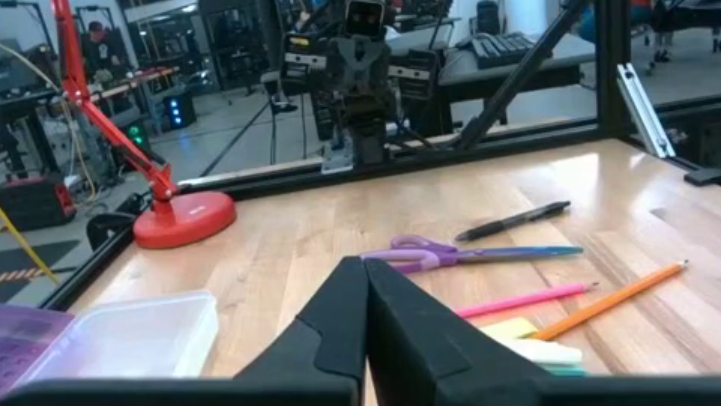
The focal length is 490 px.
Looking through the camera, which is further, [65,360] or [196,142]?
[196,142]

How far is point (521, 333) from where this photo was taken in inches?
14.27

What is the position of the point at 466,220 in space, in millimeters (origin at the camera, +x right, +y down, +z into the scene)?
(119, 19, 568)

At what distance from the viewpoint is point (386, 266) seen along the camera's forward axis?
101mm

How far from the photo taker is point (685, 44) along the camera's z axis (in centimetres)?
488.5

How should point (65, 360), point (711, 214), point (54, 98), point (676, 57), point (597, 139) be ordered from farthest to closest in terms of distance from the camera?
1. point (676, 57)
2. point (54, 98)
3. point (597, 139)
4. point (711, 214)
5. point (65, 360)

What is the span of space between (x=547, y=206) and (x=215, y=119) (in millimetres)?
4880

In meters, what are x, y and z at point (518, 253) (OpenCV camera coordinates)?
(0.146, 0.047, 0.467)

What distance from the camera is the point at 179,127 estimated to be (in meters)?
4.976

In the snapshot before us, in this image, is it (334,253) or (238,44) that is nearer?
(334,253)

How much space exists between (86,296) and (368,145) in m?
0.442

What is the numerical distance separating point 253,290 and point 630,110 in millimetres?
569

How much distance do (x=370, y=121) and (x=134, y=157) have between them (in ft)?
1.148

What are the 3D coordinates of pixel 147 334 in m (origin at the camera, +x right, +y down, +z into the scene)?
(-0.194, 0.120, 0.429)

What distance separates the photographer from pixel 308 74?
0.579 meters

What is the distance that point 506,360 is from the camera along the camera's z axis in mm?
64

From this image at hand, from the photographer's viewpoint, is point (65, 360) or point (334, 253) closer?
point (65, 360)

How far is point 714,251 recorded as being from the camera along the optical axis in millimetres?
430

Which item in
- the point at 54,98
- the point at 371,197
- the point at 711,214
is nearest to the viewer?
the point at 711,214

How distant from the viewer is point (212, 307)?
41.9cm

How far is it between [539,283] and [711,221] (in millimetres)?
190

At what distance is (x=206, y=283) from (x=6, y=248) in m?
3.639

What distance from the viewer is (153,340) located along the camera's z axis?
0.426 meters
